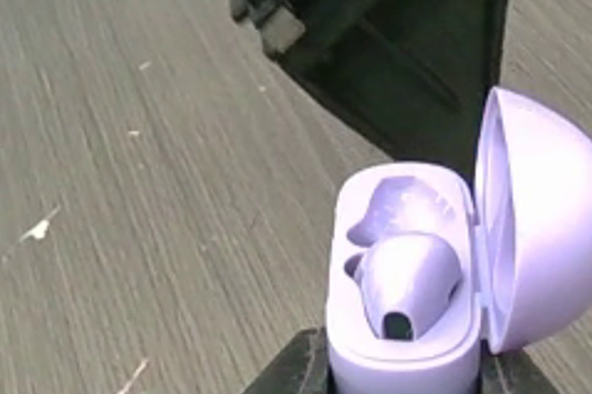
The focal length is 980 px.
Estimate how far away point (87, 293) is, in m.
0.389
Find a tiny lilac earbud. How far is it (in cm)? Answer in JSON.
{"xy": [409, 276], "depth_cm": 12.5}
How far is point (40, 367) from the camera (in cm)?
36.3
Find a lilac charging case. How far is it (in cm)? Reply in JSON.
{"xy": [459, 271], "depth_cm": 13.1}
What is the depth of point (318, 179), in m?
0.429
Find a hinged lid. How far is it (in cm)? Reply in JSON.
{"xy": [546, 189], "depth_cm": 12.3}
